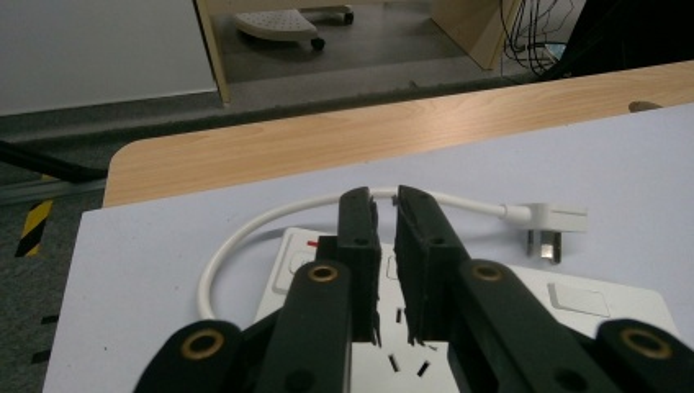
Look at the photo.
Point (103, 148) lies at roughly 1.2 m from the camera.
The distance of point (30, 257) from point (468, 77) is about 1.7 m.
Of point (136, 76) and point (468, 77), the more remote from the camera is point (468, 77).
